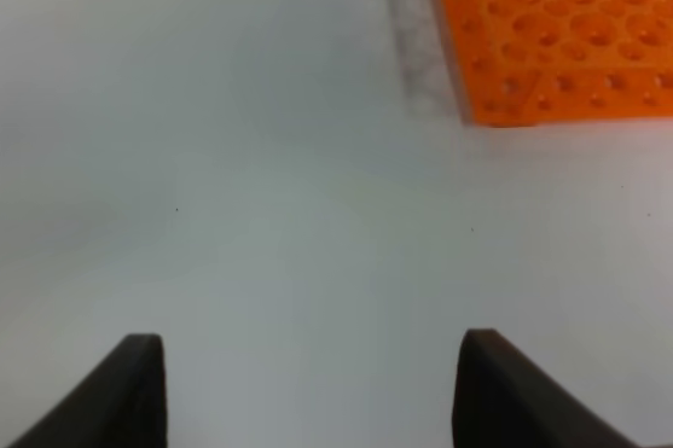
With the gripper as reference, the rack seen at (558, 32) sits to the right.
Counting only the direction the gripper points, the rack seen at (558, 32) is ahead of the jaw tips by 37.0 cm.
